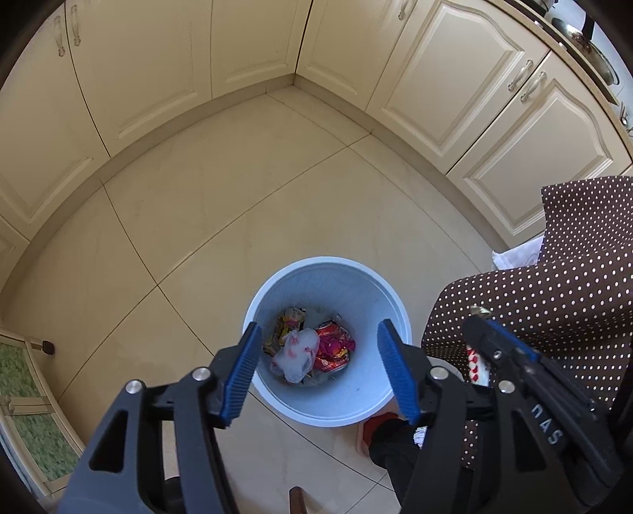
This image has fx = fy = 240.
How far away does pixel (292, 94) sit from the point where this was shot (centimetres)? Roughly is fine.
92cm.
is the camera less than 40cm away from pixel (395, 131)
No.
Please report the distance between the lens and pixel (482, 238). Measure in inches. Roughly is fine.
34in.
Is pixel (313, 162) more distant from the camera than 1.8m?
No.
